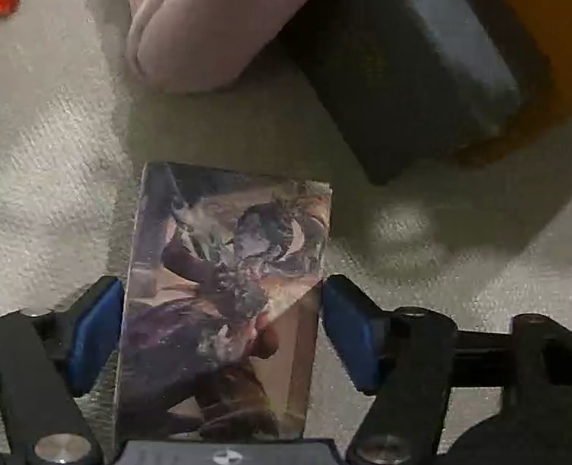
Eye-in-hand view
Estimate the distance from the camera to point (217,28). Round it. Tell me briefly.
5 in from the camera.

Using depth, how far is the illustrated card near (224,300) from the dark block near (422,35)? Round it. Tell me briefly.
~3 in

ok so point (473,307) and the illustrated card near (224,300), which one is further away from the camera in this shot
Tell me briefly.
That would be point (473,307).

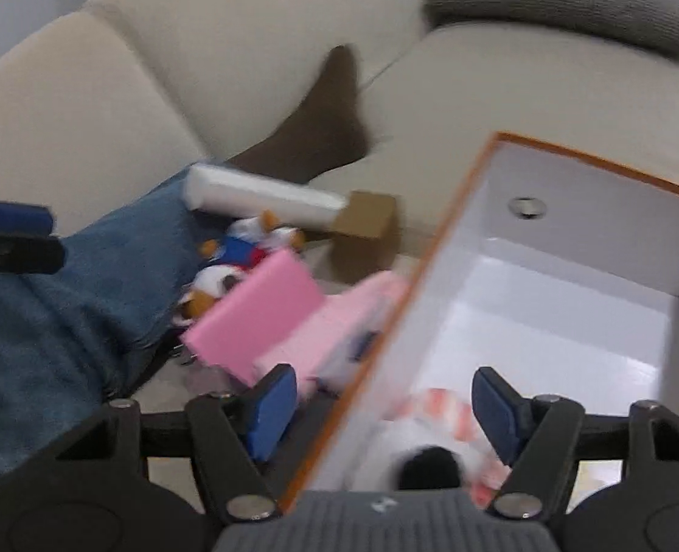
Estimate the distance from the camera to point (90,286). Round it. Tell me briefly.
12 in from the camera.

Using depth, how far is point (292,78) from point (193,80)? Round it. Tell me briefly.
~5 in

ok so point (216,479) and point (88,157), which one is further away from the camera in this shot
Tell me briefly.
That would be point (88,157).

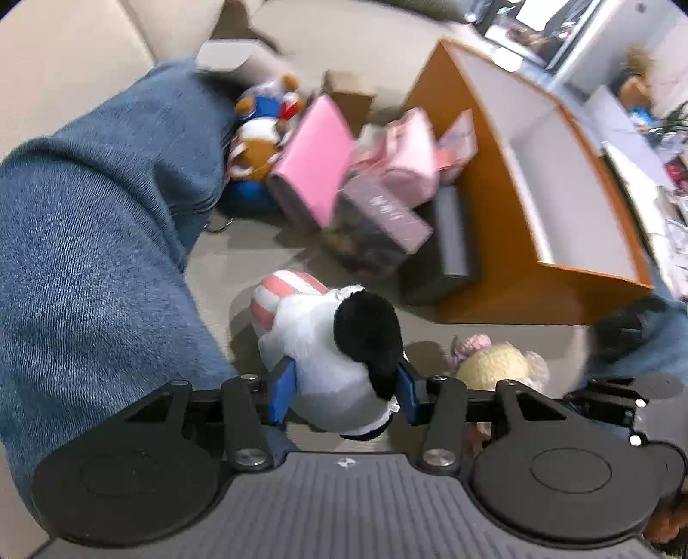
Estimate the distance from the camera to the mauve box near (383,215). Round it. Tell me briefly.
8 in from the camera.

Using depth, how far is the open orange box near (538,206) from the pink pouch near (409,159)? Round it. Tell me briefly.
~11 in

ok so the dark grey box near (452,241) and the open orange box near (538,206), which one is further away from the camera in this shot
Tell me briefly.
That would be the open orange box.

